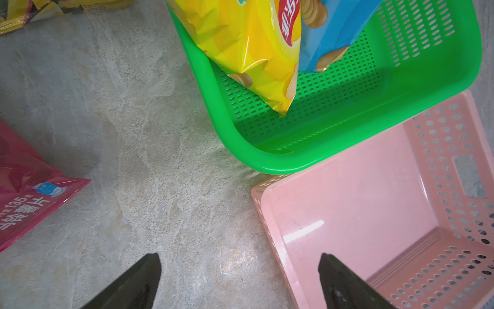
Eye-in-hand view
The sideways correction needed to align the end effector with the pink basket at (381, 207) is 237 millimeters to the right.
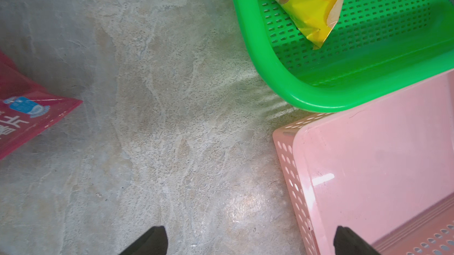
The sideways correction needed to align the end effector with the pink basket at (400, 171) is 226 millimeters to the right.
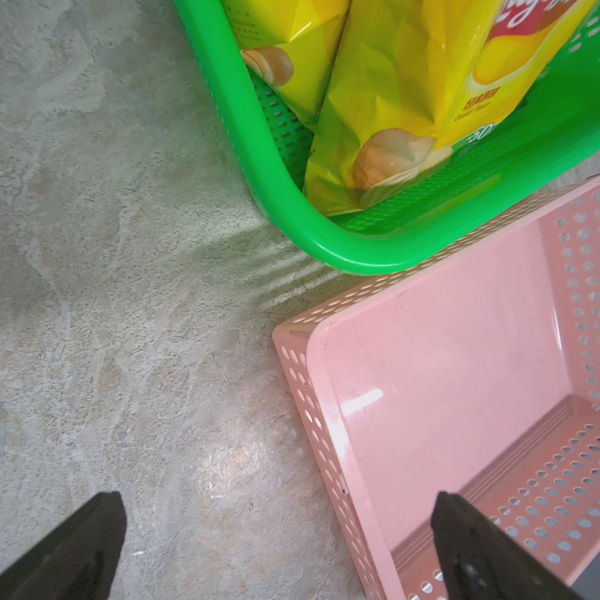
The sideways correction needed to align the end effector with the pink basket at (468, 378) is 171 millimeters to the right.
